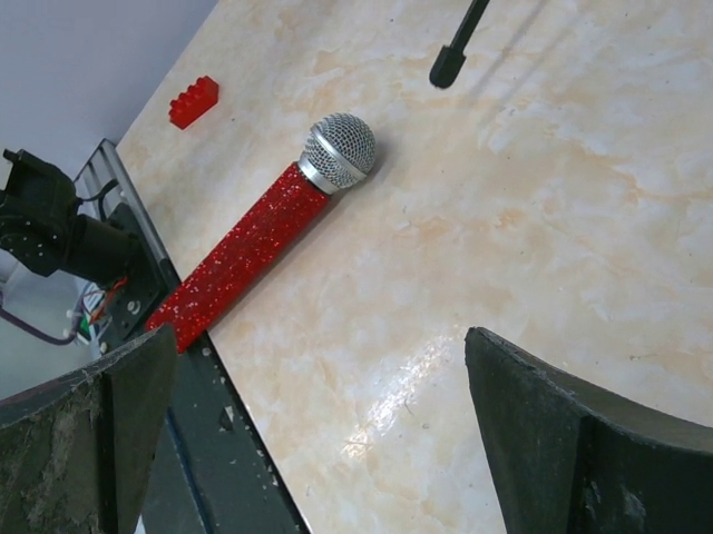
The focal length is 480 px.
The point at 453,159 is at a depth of 31.4 centimeters.
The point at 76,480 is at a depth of 8.6 centimeters.
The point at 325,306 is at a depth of 33.1 centimeters.
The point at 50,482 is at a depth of 7.8 centimeters.
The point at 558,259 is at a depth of 25.0 centimeters.
